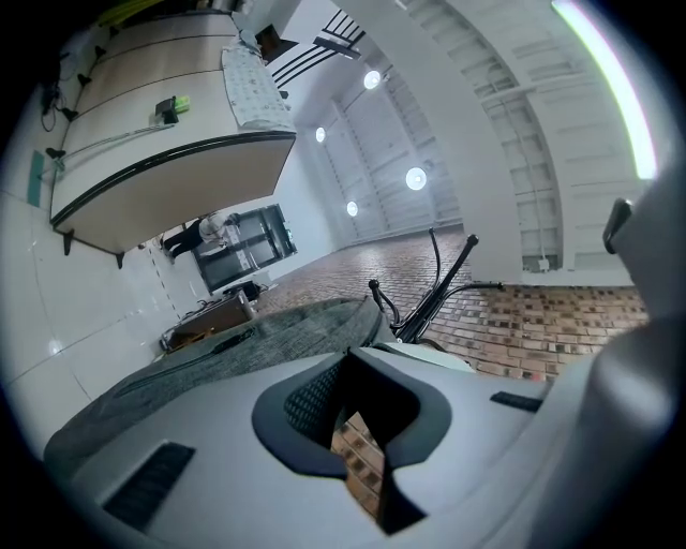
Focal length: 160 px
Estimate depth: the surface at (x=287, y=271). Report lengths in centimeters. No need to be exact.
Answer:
495 cm, roughly.
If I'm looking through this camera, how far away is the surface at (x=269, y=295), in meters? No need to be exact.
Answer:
The depth is 3.21 m.
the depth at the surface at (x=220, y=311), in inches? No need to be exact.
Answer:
About 52 in.
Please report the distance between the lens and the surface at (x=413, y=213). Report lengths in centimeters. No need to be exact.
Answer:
Looks like 415 cm.
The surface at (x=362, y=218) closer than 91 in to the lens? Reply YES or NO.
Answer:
NO
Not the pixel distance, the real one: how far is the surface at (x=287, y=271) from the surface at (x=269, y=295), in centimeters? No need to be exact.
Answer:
Just about 182 cm.
